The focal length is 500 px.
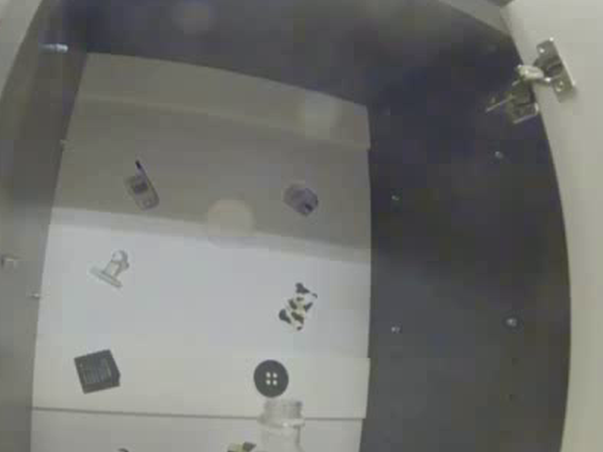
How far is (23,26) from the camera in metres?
0.179

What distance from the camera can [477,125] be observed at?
46.1cm

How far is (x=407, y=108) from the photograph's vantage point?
585 millimetres

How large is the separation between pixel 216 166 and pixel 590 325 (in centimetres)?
42.2

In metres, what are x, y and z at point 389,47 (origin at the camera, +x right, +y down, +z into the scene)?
(0.101, -0.223, 0.491)

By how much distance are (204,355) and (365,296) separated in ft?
0.699

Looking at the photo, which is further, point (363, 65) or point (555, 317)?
point (363, 65)

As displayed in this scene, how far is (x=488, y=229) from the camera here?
0.425 m

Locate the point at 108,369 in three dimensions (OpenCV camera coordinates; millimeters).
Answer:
(-185, 152, 419)

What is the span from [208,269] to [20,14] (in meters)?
0.368

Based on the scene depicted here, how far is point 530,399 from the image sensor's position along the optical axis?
32.8 centimetres

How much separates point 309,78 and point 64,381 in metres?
0.498

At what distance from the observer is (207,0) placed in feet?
1.387

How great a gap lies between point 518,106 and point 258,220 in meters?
0.313

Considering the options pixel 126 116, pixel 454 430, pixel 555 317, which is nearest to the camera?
pixel 555 317

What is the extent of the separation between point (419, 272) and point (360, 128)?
26.5 cm

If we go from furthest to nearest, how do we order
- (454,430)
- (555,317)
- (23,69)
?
(454,430) > (555,317) > (23,69)

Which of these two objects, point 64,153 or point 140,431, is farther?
point 64,153

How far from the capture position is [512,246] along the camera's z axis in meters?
0.392

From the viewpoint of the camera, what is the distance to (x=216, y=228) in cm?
52.5

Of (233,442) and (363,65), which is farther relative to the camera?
(363,65)

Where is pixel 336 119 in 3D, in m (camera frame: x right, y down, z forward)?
(0.051, -0.168, 0.654)

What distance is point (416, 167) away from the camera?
54.8cm
